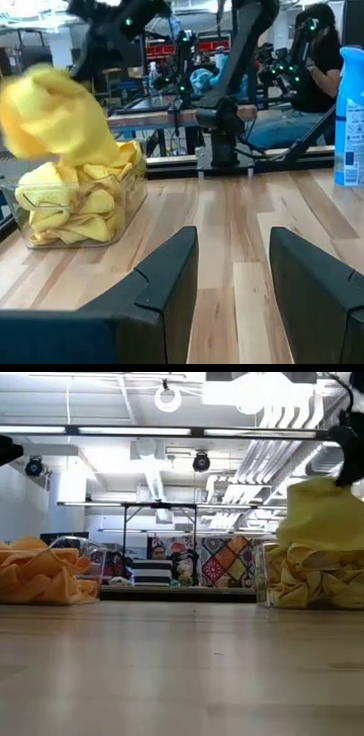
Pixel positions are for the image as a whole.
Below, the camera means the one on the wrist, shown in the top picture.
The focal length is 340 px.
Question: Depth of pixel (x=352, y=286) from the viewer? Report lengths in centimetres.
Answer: About 6.5 cm from the camera.

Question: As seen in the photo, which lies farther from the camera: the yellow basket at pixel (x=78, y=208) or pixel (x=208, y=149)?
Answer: Pixel (x=208, y=149), it's more distant.

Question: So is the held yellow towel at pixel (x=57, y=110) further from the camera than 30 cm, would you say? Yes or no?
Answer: yes

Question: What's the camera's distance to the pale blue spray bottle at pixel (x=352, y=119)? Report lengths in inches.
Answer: The camera is 22.1 in from the pale blue spray bottle at pixel (x=352, y=119).

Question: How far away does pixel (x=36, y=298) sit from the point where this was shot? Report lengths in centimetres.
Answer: Depth: 41.3 cm.

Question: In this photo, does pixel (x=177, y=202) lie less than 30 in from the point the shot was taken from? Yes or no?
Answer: yes

